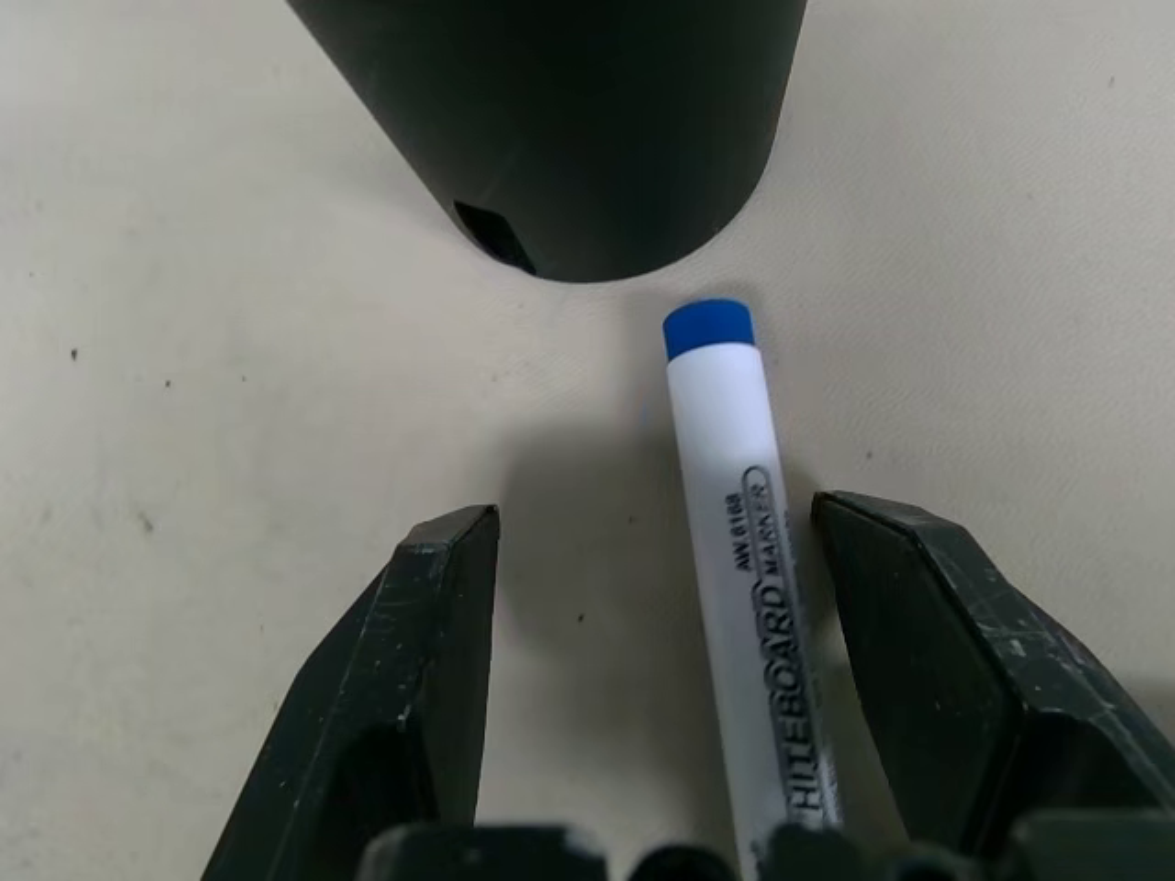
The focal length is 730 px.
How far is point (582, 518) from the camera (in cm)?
11.0
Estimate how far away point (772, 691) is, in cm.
9.1
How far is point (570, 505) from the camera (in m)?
0.111
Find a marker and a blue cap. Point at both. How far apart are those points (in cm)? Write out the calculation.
Marker: pixel (781, 775), depth ≈ 8.8 cm
Blue cap: pixel (707, 322), depth ≈ 10.7 cm
Offset in the image plane ≈ 5.9 cm
Depth offset = 10.7 - 8.8 = 1.9 cm
Distance = √(offset in the image plane² + depth offset²) = √(5.9² + 1.9²) = 6.2 cm
